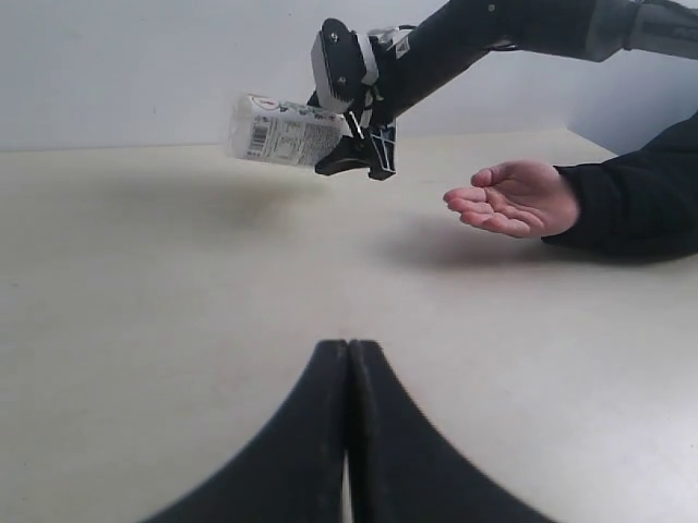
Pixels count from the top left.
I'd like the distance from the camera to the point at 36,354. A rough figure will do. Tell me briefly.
The point at 36,354 sits 36 cm from the camera.
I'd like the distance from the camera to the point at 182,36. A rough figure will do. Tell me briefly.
The point at 182,36 sits 59 cm from the camera.
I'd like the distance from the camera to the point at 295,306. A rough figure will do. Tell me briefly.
The point at 295,306 sits 45 cm from the camera.
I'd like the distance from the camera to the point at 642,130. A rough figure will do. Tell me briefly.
The point at 642,130 sits 117 cm from the camera.
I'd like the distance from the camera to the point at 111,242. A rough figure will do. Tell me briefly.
The point at 111,242 sits 47 cm from the camera.
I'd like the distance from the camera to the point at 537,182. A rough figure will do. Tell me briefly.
The point at 537,182 sits 55 cm from the camera.
